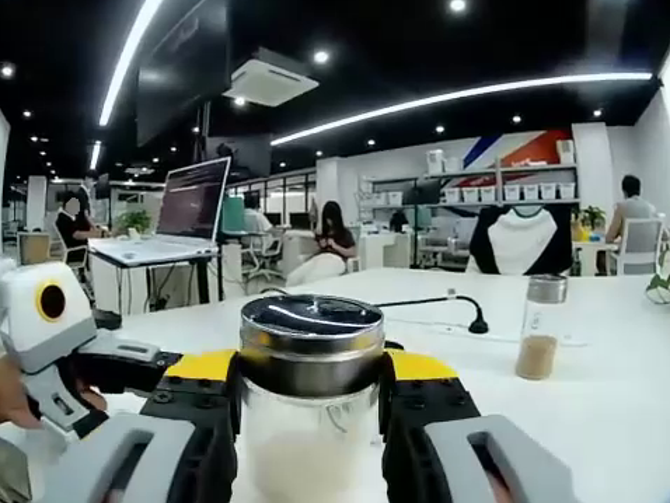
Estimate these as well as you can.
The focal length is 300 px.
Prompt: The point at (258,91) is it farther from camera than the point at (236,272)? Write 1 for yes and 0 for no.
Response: 1

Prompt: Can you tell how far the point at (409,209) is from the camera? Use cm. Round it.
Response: 392 cm

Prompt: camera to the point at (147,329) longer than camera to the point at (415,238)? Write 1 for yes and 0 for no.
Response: 0

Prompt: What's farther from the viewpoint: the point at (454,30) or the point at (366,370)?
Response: The point at (454,30)

